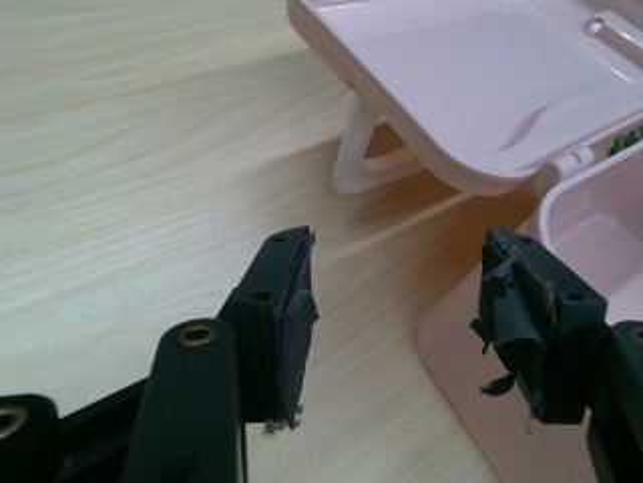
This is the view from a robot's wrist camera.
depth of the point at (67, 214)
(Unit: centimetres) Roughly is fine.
24 centimetres
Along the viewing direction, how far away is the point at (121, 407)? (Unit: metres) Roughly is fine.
0.07 metres
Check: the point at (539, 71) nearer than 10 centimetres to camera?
no
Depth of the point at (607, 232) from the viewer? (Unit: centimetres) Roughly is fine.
30 centimetres
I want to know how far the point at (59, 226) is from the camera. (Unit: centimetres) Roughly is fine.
24 centimetres
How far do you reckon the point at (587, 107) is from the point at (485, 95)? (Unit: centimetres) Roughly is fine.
5 centimetres
